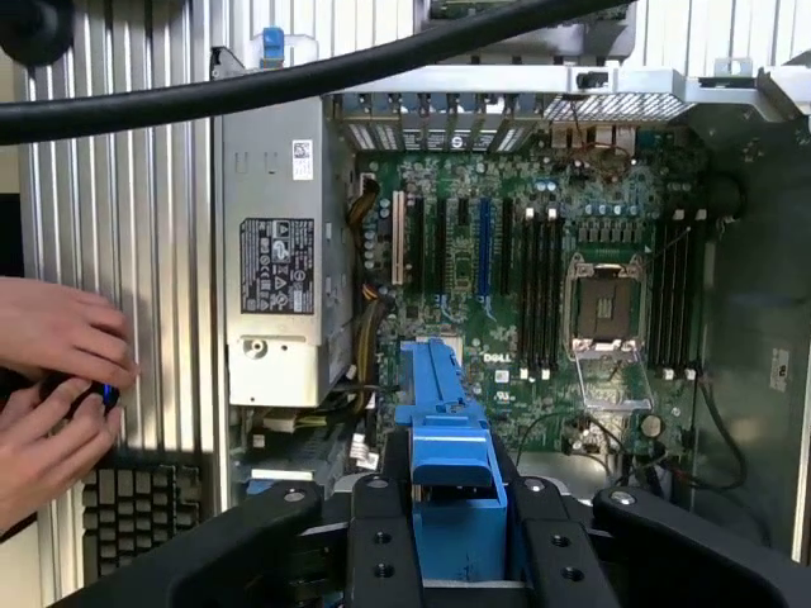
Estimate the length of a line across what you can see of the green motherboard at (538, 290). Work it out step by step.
True size ≈ 29.8 cm
Edge pixels: (531, 143), (547, 450)
Size in the image = √((547 - 531)² + (450 - 143)²) = 307 px
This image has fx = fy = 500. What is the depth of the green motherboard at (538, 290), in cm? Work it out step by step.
Distance from the camera = focal length × true size / size in the image = 500 × 29.8 / 307 = 48.5 cm
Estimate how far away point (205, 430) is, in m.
0.525
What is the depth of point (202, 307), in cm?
51.4
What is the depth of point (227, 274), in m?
0.337
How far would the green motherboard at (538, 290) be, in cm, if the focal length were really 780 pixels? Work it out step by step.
Distance from the camera = focal length × true size / size in the image = 780 × 29.8 / 307 = 75.7 cm
